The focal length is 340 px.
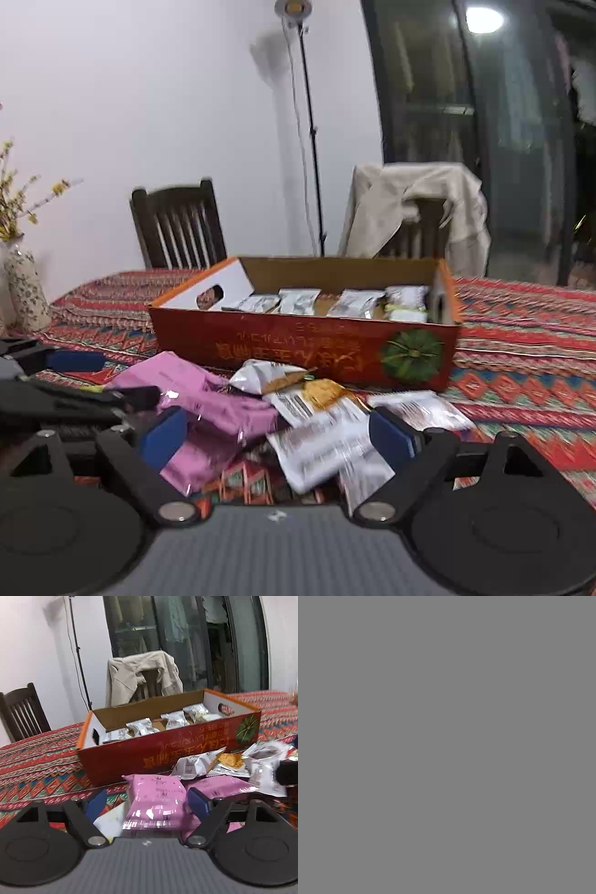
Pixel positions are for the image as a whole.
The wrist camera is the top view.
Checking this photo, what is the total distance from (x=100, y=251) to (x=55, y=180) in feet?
0.807

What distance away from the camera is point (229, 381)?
27.6 cm

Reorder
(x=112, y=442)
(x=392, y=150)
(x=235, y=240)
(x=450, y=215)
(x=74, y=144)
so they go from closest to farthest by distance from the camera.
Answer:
1. (x=112, y=442)
2. (x=74, y=144)
3. (x=450, y=215)
4. (x=235, y=240)
5. (x=392, y=150)

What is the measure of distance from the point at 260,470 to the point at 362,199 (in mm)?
1169

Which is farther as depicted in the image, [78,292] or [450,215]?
[450,215]

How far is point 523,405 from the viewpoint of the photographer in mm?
254

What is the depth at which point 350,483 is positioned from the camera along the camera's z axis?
0.170 m

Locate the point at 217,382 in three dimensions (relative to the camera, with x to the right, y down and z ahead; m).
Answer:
(-0.070, 0.073, 0.283)

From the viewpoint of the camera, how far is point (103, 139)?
78.3 centimetres

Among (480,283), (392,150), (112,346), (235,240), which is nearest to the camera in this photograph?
(112,346)

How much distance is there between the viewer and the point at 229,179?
144.7cm

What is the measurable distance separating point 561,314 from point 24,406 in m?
0.628

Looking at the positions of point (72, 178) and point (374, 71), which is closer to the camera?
point (72, 178)

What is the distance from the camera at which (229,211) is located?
1453 mm

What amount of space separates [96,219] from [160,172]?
0.315m

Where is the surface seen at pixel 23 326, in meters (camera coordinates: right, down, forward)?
(-0.541, 0.042, 0.510)

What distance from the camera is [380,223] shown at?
4.035 feet

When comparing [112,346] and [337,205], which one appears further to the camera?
[337,205]

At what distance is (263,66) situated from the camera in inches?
64.75

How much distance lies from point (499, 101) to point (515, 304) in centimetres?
210.6

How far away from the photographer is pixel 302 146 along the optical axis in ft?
6.149

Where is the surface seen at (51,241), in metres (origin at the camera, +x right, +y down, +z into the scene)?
(-0.599, -0.156, 0.668)

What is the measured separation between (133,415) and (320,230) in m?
1.703
